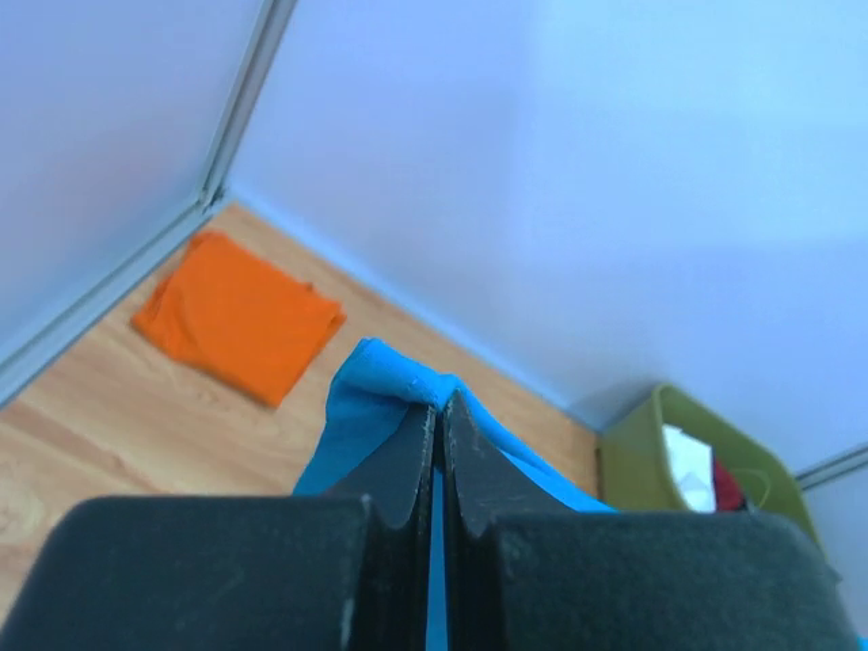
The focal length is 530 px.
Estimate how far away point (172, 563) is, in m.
0.03
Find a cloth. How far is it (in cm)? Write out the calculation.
Location: (227, 315)
Edges: (168, 278), (309, 361)
Size in pixels = √((309 - 168)² + (361 - 278)²) = 164 px
True size ≈ 20.0 cm
Distance = focal length × true size / size in pixels = 530 × 20.0 / 164 = 64.6 cm
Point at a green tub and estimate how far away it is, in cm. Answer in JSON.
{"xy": [634, 464], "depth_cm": 85.0}
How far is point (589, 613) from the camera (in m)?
0.03
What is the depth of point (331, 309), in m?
0.76
